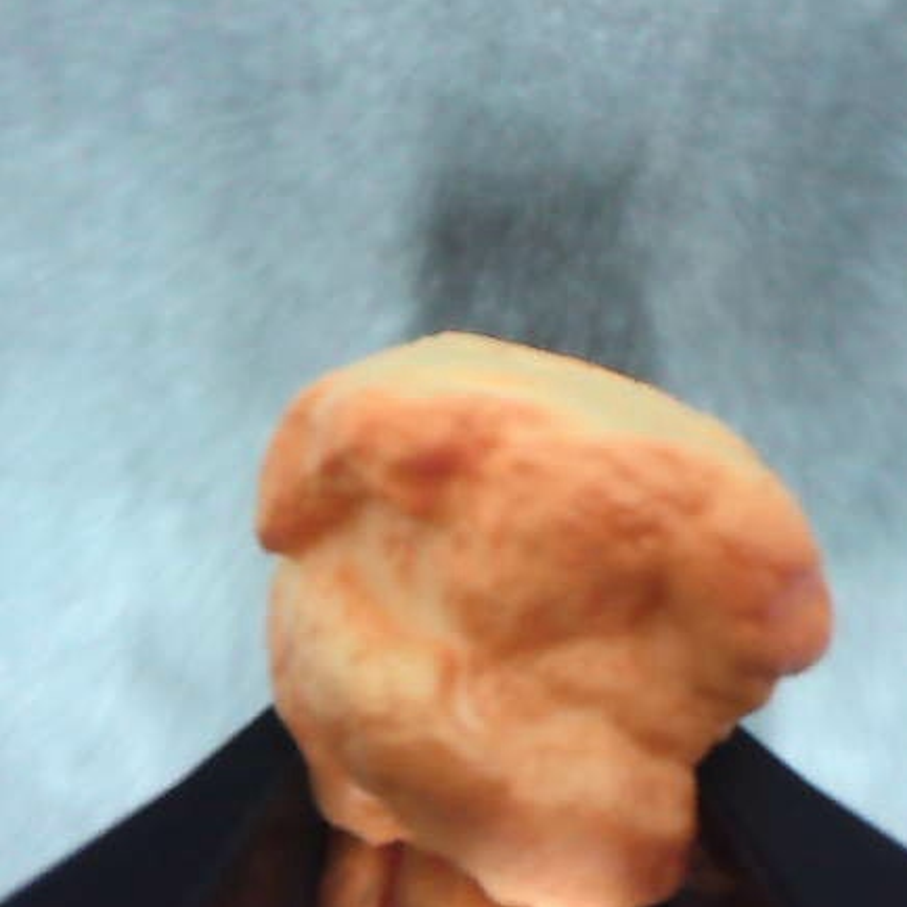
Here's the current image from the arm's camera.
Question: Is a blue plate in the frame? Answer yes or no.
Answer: No.

